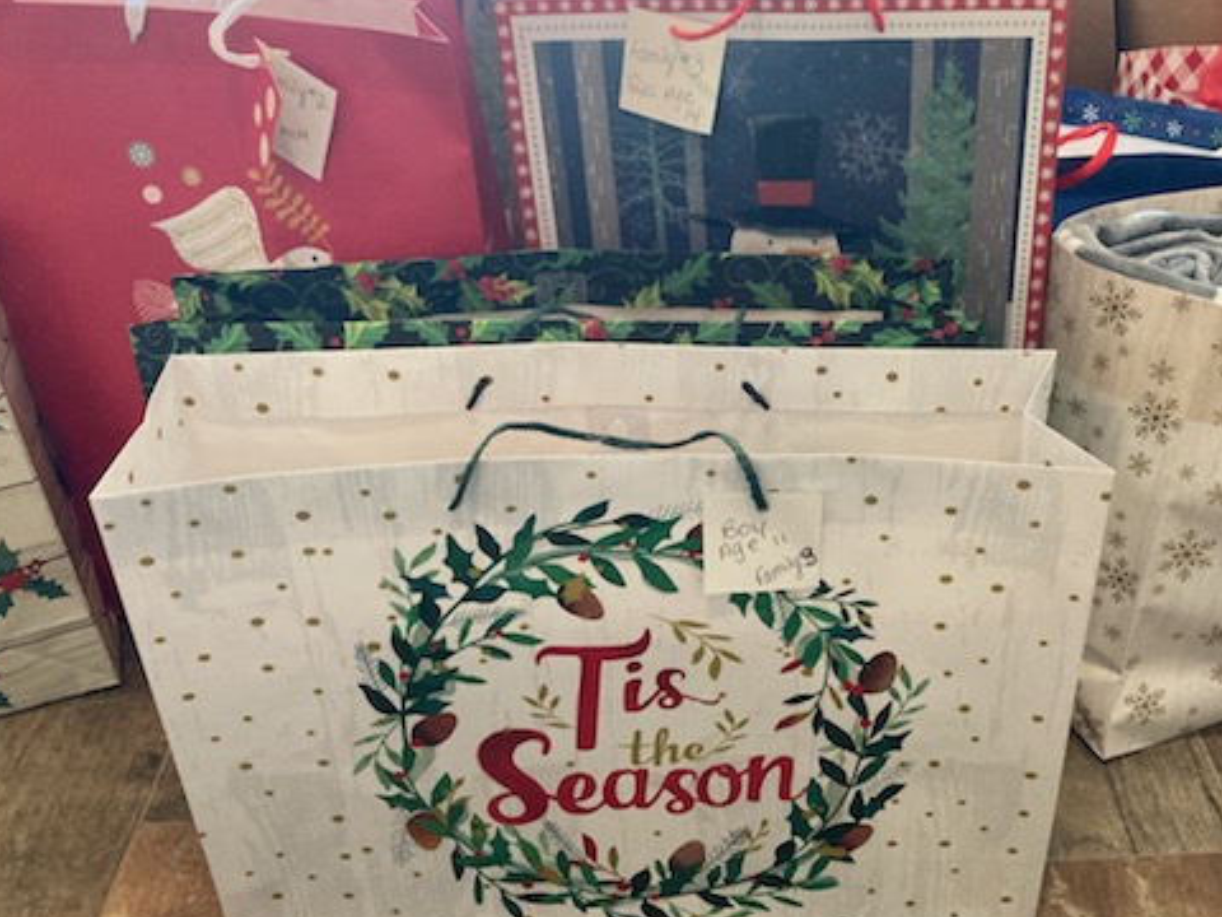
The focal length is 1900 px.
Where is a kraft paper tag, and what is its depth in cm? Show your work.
Location: (301, 113)
Endpoints: (281, 52), (319, 179)
Apparent size = √((319 - 281)² + (179 - 52)²) = 133 px
Real size ≈ 7.8 cm
Distance from the camera = focal length × real size / apparent size = 1900 × 7.8 / 133 = 111.4 cm
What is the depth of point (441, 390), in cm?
98.7
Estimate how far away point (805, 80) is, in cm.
110.3
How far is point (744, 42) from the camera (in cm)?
109.4
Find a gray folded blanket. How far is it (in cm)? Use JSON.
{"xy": [1218, 261], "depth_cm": 110.2}
